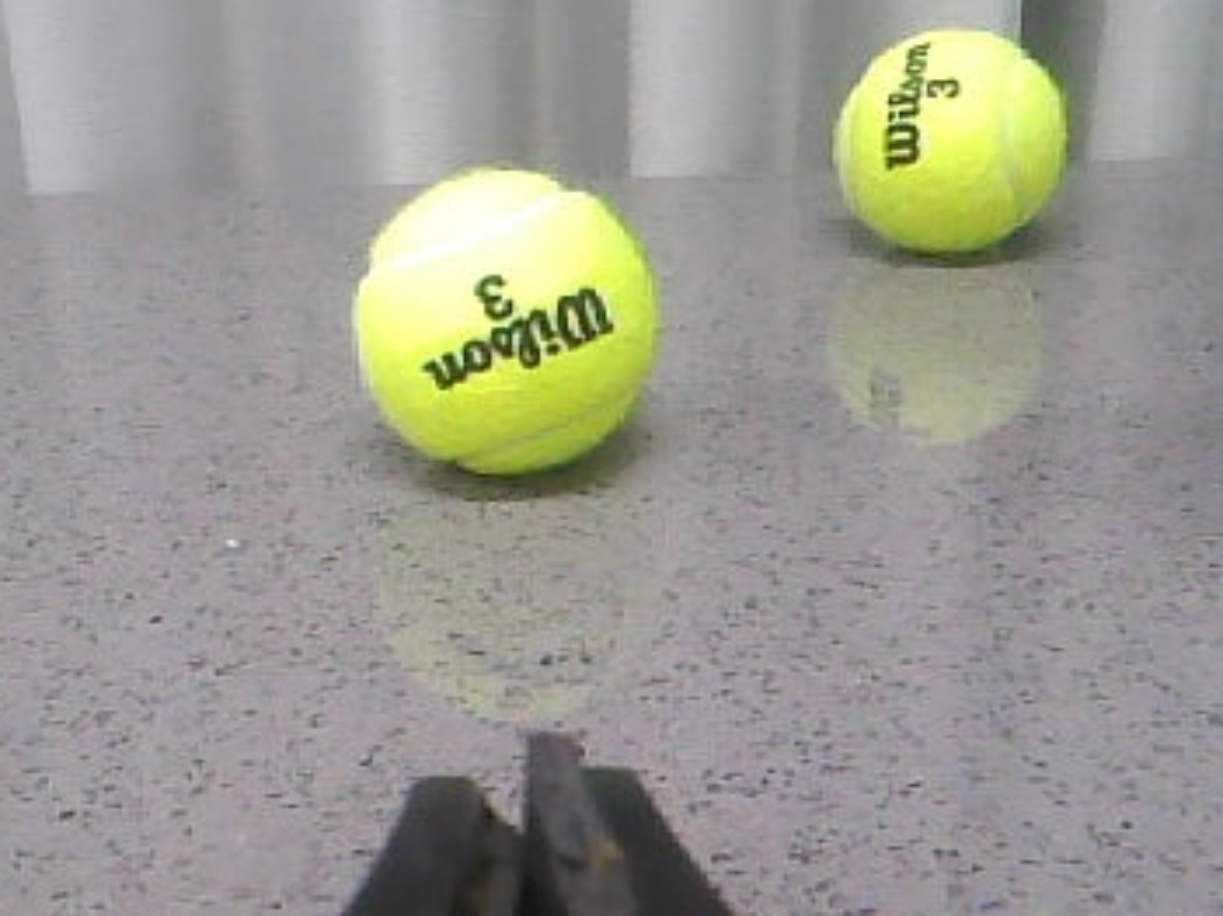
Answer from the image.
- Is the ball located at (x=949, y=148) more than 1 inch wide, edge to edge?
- yep
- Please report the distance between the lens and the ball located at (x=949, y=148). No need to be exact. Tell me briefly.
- Roughly 20 inches.
